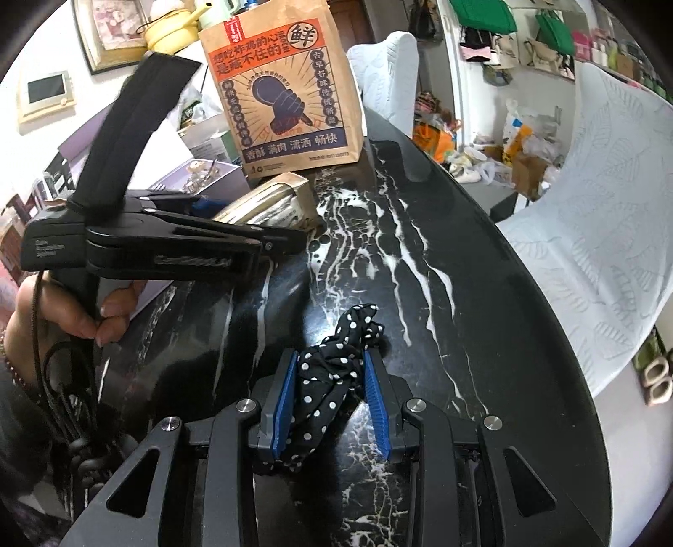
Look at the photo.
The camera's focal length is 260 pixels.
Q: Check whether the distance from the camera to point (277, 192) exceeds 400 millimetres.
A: Nope.
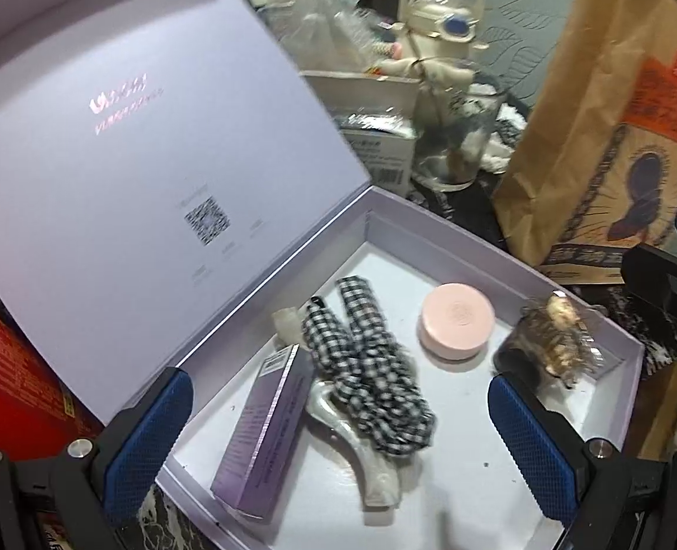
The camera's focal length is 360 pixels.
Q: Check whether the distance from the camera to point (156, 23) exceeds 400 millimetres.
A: Nope.
